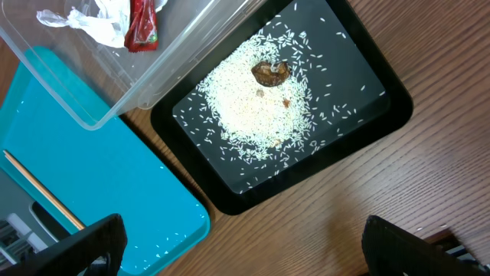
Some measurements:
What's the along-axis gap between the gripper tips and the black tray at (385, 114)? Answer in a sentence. Projected onto the approach axis, the distance from the fingertips to the black tray at (385, 114) comes to 202 millimeters.
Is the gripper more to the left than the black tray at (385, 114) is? Yes.
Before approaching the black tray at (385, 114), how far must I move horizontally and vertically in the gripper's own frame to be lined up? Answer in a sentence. The in-plane displacement from the gripper axis to the black tray at (385, 114) amounts to 164 millimeters to the right and 24 millimeters down.
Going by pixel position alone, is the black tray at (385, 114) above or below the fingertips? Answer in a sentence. The black tray at (385, 114) appears above the fingertips in the picture.
